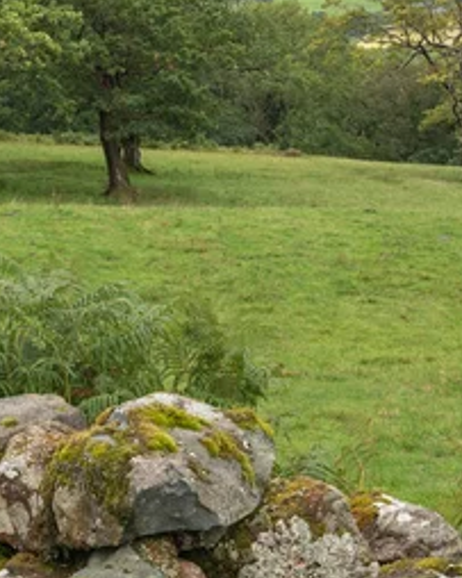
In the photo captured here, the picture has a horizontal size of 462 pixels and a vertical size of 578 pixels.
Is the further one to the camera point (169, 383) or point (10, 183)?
point (10, 183)

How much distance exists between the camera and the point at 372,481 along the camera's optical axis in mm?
10531

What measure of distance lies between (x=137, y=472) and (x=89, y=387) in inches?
94.4

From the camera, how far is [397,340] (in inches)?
695

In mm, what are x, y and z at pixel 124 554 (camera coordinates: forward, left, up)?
(4140, 452, -1122)

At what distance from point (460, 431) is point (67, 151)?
36.8m

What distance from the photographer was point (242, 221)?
87.5 ft

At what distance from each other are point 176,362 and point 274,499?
2.54 meters

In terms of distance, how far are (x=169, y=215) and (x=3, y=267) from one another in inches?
775

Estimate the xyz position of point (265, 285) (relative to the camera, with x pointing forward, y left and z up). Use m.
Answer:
(20.76, -0.72, 0.06)

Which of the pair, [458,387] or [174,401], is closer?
[174,401]

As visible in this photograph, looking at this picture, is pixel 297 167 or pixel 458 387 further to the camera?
pixel 297 167

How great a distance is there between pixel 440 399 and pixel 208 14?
89.6 feet

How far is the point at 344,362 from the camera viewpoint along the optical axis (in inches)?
635

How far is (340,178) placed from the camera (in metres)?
44.6

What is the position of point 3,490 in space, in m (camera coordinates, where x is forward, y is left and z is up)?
(4.52, 1.04, -0.93)

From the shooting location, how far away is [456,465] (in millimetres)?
11629

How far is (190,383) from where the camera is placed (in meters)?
7.09

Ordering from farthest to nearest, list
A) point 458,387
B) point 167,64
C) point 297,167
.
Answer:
1. point 297,167
2. point 167,64
3. point 458,387

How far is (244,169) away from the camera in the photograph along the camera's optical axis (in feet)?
150

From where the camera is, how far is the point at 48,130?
211 ft

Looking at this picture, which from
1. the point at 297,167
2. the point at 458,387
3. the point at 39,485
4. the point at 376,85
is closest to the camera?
the point at 39,485

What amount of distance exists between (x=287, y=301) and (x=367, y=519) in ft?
48.5
